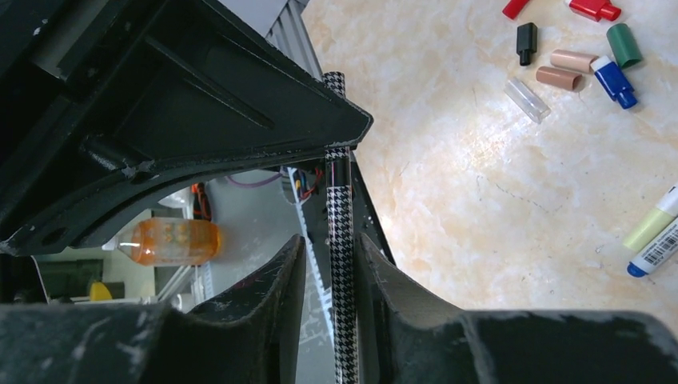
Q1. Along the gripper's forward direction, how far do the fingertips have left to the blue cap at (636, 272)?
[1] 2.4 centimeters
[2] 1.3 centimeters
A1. [1]

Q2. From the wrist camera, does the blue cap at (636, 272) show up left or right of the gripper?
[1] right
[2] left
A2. [1]

